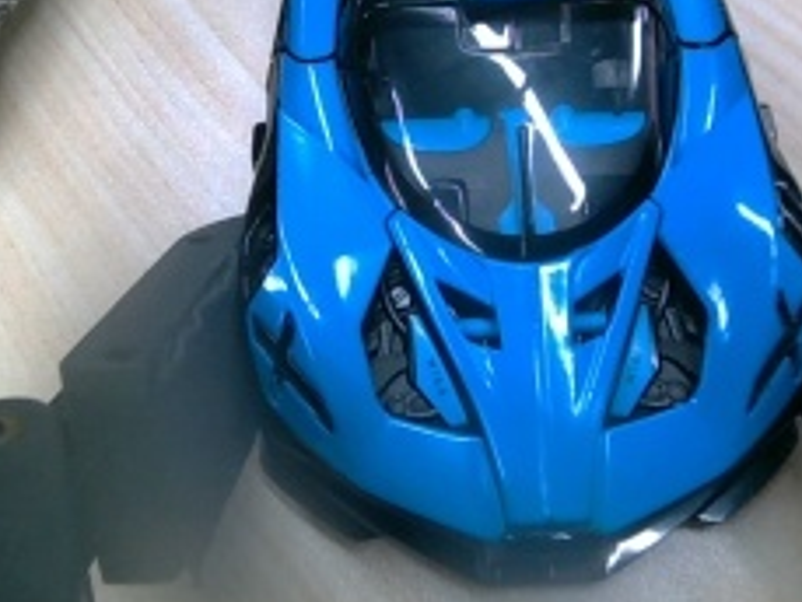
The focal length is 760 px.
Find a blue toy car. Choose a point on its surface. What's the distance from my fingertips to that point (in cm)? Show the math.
Where the fingertips would meet: at (517, 264), depth ≈ 11.2 cm
Blue toy car: at (534, 285), depth ≈ 7.6 cm
Forward = object depth − fingertip depth = 7.6 − 11.2 = -3.6 cm
Right of the fingertips ≈ -0.1 cm
Down from the fingertips ≈ 0.0 cm
Straight-line distance = √(forward² + right² + down²) = √((-3.6)² + (-0.1)² + 0.0²) = 3.6 cm
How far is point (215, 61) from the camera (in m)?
0.134
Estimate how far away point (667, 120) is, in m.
0.084
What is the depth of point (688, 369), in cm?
7.5
